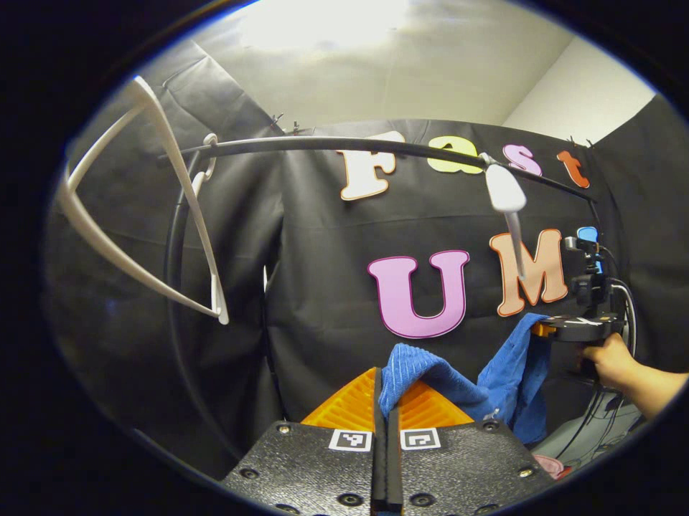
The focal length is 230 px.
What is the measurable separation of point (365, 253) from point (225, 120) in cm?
65.0

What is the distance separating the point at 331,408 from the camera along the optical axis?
9.0 cm

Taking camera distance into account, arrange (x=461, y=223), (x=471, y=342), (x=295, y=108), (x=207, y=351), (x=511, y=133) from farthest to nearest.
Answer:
(x=295, y=108) → (x=511, y=133) → (x=461, y=223) → (x=471, y=342) → (x=207, y=351)

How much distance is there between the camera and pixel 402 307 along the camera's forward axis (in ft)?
1.995

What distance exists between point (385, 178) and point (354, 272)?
38.0 centimetres

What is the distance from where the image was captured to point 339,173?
768mm

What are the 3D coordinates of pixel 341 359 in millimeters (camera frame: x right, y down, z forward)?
(-17, 321, 585)

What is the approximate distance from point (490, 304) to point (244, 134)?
38.84 inches

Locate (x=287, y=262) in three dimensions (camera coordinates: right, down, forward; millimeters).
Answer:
(-173, 16, 679)

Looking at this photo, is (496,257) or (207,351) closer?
(207,351)

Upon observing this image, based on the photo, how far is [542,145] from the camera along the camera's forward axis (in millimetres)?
684

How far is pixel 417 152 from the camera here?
226 millimetres

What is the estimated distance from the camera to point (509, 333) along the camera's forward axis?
525 millimetres

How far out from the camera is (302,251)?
68.8cm

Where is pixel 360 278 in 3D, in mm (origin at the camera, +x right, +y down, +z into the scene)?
(45, 66, 651)

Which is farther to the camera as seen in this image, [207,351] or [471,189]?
[471,189]

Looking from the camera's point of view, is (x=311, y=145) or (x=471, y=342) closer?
(x=311, y=145)

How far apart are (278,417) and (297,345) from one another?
0.277 metres

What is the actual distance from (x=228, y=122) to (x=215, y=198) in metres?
0.303

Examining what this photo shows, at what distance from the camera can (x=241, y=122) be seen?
0.576 meters

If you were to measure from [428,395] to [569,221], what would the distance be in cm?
95.3

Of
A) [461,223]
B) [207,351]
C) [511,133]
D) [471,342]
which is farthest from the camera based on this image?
[511,133]

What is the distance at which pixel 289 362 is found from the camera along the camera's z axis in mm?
590
